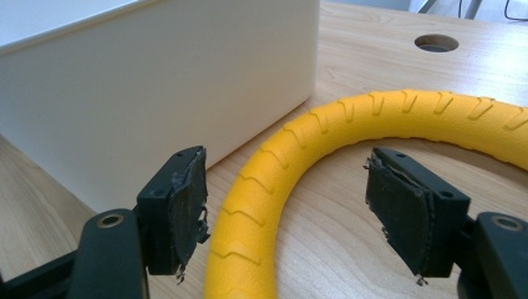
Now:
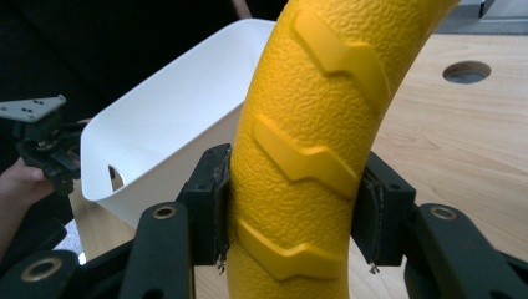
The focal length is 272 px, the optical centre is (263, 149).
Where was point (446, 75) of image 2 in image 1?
[416, 45]
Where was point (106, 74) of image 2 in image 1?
out of view
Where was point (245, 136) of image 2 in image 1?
moved
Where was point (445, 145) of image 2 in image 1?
hidden
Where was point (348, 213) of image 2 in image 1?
on the gripper
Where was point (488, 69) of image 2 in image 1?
[457, 42]
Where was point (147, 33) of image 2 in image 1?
out of view
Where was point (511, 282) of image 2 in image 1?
on the gripper
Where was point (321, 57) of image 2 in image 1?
moved
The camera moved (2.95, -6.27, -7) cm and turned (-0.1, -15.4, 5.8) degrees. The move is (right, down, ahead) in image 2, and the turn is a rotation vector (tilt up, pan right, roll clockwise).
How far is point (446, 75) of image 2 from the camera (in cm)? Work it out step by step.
Same point in image 1: (416, 45)
Lens distortion: small
Without the rotation = (416, 45) rotated by (0.1, 15.4, -5.8) degrees = (517, -1)
Parallax in y = -1 − 75 = -76 px
Pixels from centre = -1 − 149 = -150 px
Depth = (focal length × move down − pixels from centre × move ahead) / parallax = (272 × (-6.27) − (-150) × (-7)) / (-76) = (-1705.44 − 1050) / (-76) = -2755.44 / (-76) = 36.3 cm
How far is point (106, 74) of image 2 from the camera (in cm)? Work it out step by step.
Same point in image 1: out of view, so can't triangulate
Depth by eye ≈ 119.4 cm
